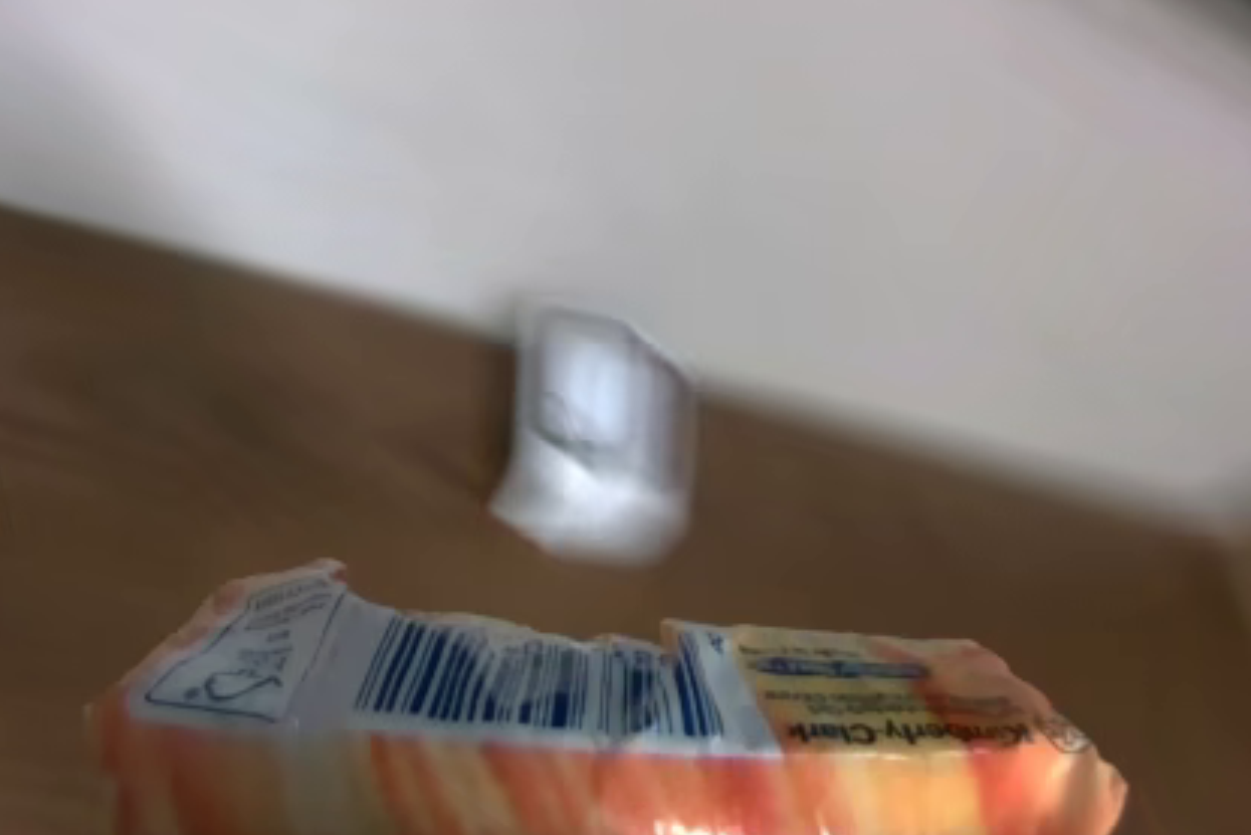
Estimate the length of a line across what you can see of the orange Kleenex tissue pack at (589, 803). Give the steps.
Physical size ≈ 6.8 cm
Opposite edges: (113, 803), (1119, 803)
Apparent size = 1119 - 113 = 1006 px
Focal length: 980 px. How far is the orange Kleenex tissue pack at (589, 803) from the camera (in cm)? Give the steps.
Depth = focal length × physical size / apparent size = 980 × 6.8 / 1006 = 6.6 cm
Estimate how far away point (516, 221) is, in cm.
58.6
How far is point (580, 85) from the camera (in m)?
0.50
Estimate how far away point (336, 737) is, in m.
0.06
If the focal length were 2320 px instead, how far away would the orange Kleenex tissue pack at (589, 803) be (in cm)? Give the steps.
Depth = focal length × physical size / apparent size = 2320 × 6.8 / 1006 = 15.7 cm
